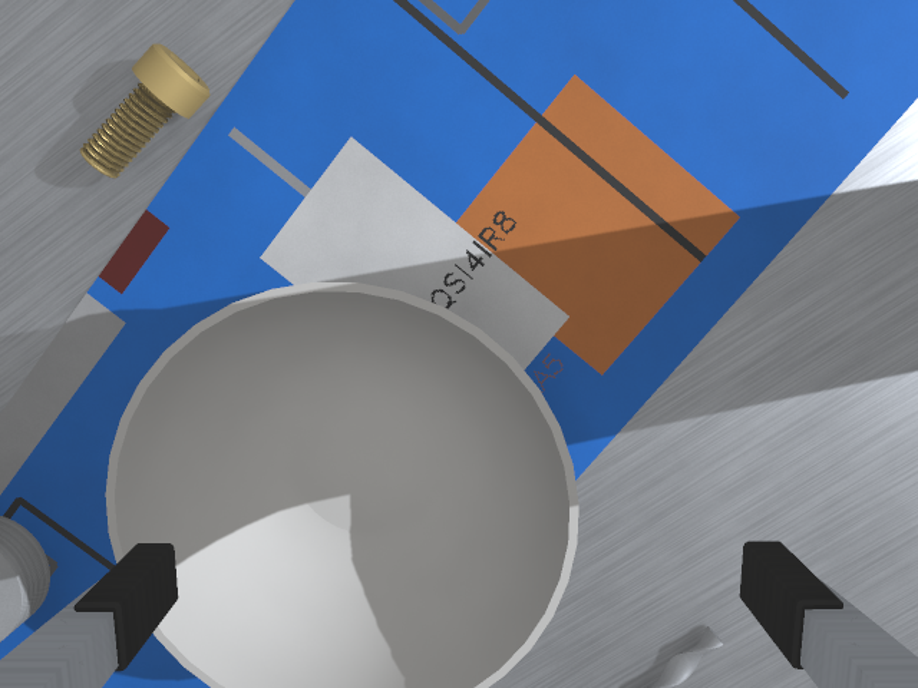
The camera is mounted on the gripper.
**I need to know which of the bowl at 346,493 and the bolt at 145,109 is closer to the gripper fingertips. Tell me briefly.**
Should be the bowl.

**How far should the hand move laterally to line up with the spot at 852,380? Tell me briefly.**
Best guess: 6.3 inches to the right.

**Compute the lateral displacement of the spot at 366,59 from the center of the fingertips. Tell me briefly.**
Roughly 1.4 inches to the left.

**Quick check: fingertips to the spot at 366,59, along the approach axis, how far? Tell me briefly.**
Close to 6.8 inches.

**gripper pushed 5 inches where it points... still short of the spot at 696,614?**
yes

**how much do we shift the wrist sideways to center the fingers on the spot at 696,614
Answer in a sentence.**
I'd say 4.1 inches to the right.

